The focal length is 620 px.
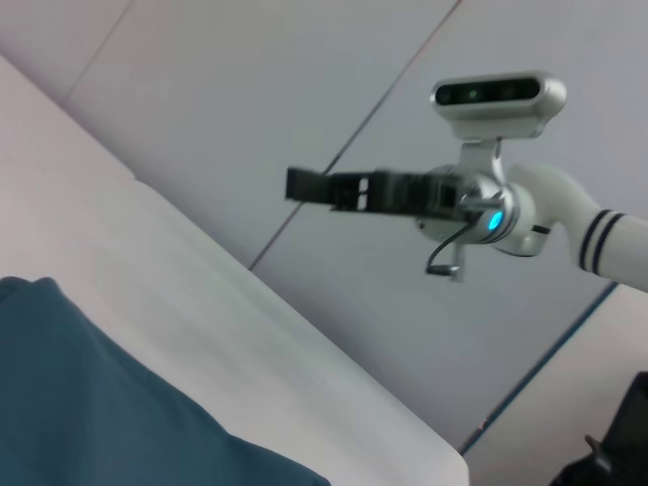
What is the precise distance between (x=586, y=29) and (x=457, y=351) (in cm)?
44.0

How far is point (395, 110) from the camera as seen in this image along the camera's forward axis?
0.829 m

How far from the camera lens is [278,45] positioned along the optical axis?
2.810ft

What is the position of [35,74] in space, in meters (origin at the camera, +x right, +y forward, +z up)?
(-0.420, 0.931, 0.259)

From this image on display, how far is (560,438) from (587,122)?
2.235 metres

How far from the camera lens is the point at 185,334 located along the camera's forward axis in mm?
547

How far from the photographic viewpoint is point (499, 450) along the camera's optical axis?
272.1 cm

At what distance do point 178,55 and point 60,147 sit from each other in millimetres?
232

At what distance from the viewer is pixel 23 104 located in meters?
0.801

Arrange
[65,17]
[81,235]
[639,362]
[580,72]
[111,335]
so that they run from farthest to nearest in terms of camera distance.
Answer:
[639,362], [65,17], [580,72], [81,235], [111,335]

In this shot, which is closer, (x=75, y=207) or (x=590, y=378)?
(x=75, y=207)

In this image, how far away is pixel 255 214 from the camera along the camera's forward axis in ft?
2.889

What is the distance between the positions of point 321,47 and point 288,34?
5.0 centimetres

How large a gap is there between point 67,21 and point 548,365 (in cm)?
235.3

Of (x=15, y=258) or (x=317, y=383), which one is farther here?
(x=317, y=383)

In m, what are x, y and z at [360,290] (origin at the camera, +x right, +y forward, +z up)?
(0.061, 0.858, -0.060)

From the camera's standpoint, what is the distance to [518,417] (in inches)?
106.06

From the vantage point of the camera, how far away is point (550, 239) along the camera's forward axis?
0.802 metres

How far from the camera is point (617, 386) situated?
8.517 ft

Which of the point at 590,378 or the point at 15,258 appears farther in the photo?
the point at 590,378

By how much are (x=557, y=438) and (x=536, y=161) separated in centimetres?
222.1

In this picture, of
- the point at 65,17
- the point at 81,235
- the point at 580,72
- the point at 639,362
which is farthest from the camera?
the point at 639,362

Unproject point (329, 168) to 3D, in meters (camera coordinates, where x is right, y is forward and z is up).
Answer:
(0.017, 0.854, 0.110)
